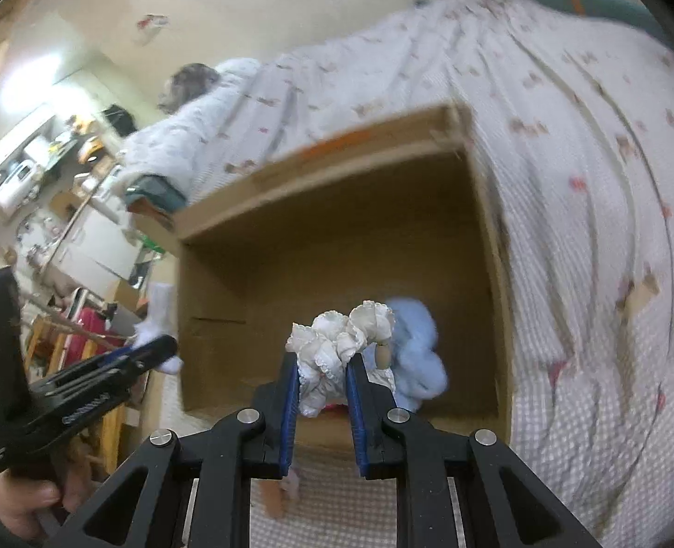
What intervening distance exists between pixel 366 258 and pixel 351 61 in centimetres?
83.5

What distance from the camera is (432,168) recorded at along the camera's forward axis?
178 millimetres

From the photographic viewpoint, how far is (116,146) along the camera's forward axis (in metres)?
2.137

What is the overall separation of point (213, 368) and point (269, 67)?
109.1 centimetres

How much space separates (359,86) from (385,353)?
27.40 inches

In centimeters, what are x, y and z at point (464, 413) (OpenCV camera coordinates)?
(10.2, 10.8, 19.0)

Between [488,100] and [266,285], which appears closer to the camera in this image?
[266,285]

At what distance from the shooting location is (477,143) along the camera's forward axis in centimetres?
32.2

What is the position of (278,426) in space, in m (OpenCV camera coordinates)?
(-0.017, 0.044, 0.073)

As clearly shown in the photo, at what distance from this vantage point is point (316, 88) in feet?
2.461

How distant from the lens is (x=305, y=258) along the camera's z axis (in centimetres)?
31.5

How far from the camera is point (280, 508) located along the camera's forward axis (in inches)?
8.15

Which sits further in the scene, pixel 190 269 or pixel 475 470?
pixel 190 269

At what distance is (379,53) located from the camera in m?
0.728

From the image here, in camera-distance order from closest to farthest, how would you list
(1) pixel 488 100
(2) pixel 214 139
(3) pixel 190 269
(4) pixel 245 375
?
1. (3) pixel 190 269
2. (4) pixel 245 375
3. (1) pixel 488 100
4. (2) pixel 214 139

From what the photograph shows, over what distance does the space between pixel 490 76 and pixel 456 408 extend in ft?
1.967

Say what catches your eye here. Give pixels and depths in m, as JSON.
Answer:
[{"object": "open cardboard box", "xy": [214, 320], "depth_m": 0.299}, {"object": "light blue fluffy cloth", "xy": [418, 344], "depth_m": 0.189}, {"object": "white frilly cloth", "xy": [339, 339], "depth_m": 0.122}]

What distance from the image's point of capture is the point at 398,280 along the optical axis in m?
0.262
